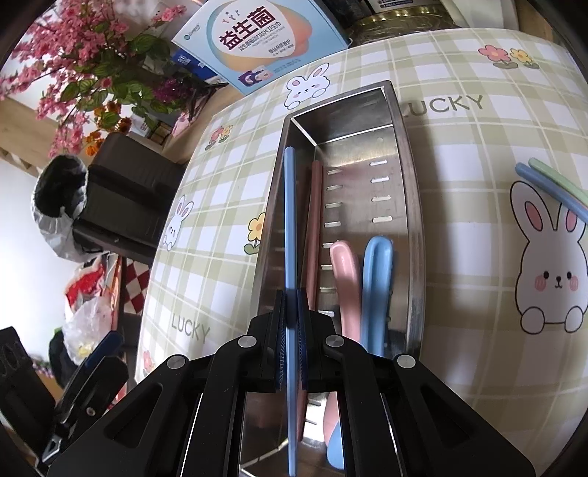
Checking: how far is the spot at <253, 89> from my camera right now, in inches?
16.7 inches
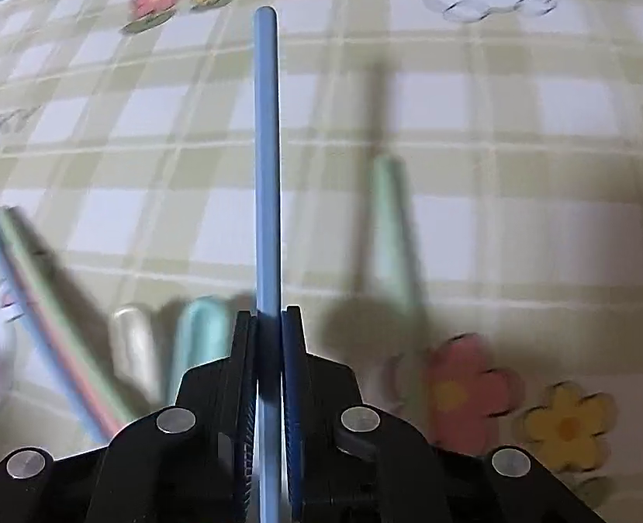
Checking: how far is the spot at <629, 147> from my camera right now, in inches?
6.2 inches
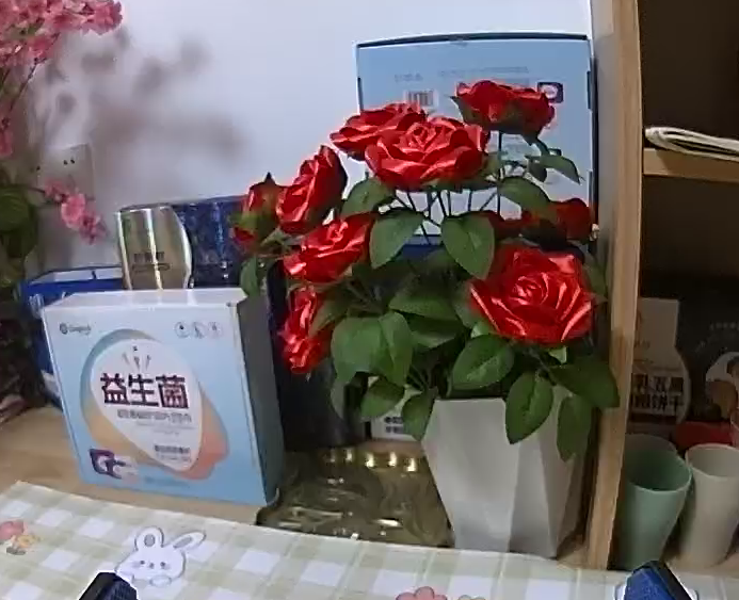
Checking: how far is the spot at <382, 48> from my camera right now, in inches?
29.2 inches
